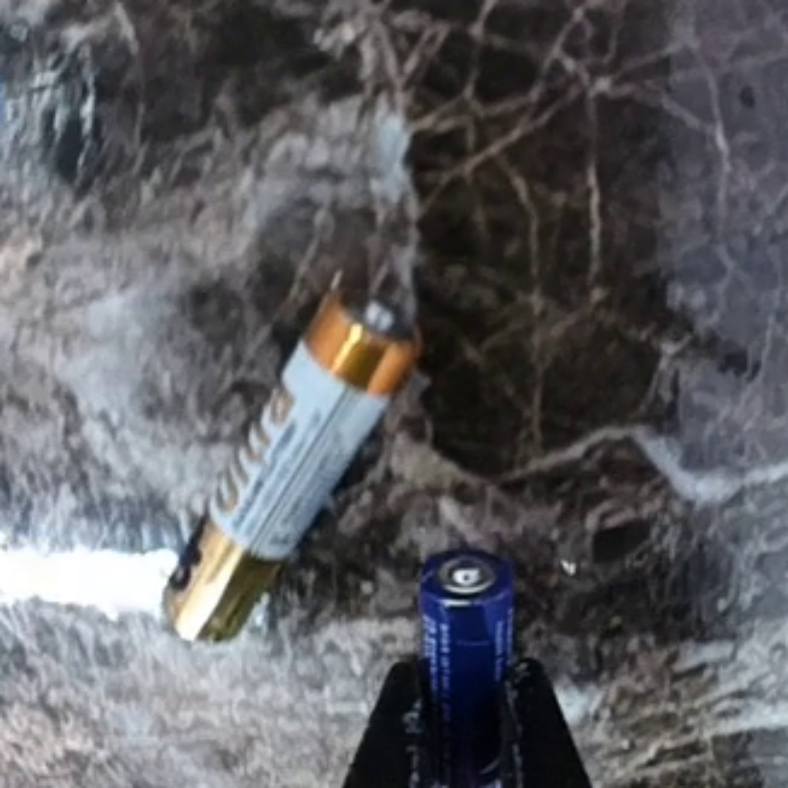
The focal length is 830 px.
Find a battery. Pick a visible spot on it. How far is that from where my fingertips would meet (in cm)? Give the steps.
Where the fingertips would meet: pixel (464, 694), depth ≈ 9.4 cm
Battery: pixel (356, 351), depth ≈ 7.6 cm
Ahead = object depth − fingertip depth = 7.6 − 9.4 = -1.8 cm
Right of the fingertips ≈ -1.0 cm
Down from the fingertips ≈ -4.5 cm
Total distance = √(ahead² + right² + down²) = √((-1.8)² + (-1.0)² + (-4.5)²) = 4.9 cm
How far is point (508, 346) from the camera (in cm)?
8.4
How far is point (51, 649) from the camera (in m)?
0.095
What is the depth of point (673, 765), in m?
0.102
